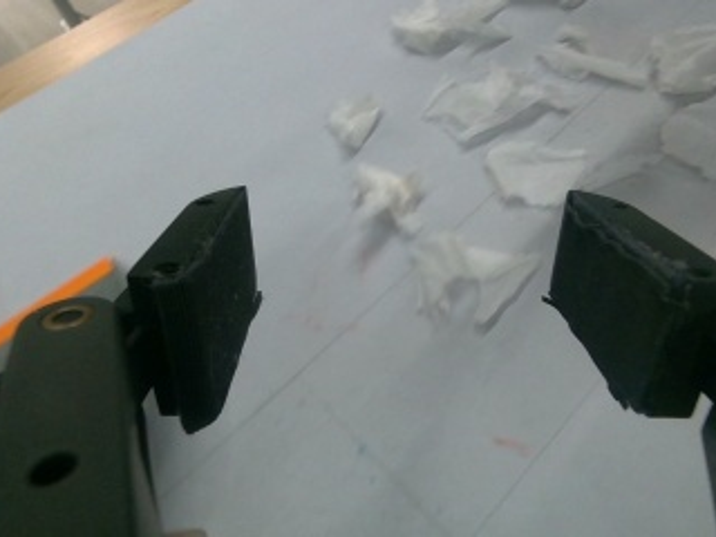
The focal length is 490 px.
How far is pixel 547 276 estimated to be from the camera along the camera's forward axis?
0.22 meters

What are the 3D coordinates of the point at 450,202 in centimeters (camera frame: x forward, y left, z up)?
(24.7, -4.8, 3.4)

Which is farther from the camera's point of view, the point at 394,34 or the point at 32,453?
the point at 394,34

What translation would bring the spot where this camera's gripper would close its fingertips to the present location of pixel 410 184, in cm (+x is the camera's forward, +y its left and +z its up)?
(14.8, -1.9, 4.0)

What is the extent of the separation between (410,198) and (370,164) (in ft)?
0.11

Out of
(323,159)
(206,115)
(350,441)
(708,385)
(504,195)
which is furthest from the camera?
(206,115)

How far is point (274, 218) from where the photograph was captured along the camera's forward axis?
0.847ft

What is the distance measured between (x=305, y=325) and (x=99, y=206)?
0.489ft

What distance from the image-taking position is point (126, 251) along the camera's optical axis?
0.26 meters

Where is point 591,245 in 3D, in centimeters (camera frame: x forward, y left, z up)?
(9.5, -4.6, 0.5)

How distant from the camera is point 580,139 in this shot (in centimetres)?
25.6

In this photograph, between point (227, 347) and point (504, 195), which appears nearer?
point (227, 347)

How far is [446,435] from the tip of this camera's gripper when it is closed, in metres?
0.11

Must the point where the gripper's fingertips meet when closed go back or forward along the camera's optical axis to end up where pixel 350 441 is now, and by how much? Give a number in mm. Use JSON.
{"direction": "forward", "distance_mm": 86}

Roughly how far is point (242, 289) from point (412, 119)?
0.21 metres

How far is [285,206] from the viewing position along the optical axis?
0.26 m

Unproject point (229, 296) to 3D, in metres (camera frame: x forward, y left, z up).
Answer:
(0.096, 0.025, -0.005)

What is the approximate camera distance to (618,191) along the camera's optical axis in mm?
236

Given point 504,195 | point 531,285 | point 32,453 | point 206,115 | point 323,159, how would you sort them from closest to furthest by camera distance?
point 32,453 < point 531,285 < point 504,195 < point 323,159 < point 206,115

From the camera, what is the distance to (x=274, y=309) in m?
0.23

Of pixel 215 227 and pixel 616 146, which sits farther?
pixel 616 146

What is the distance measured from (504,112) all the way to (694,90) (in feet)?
0.34

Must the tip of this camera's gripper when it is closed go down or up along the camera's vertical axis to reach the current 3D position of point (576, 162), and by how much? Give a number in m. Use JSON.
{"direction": "up", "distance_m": 0.051}

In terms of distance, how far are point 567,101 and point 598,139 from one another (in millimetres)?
32

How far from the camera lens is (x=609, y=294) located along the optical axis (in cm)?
9.0

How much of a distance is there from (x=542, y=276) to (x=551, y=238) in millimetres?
22

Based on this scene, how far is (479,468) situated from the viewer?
0.18 metres
